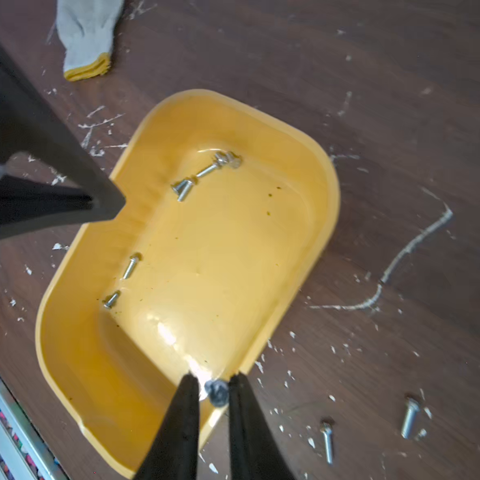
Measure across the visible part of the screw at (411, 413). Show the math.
Real span ≈ 2.6 cm
Endpoints: (406, 438), (414, 399)
Span in pixels = √((414 - 406)² + (438 - 399)²) = 40 px
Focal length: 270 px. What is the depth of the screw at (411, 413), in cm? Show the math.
Depth = focal length × real span / span in pixels = 270 × 2.6 / 40 = 17.6 cm
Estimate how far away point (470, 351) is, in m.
0.18
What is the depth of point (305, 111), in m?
0.24
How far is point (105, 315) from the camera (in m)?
0.28
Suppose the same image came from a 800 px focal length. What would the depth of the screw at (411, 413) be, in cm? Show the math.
Depth = focal length × real span / span in pixels = 800 × 2.6 / 40 = 52.0 cm
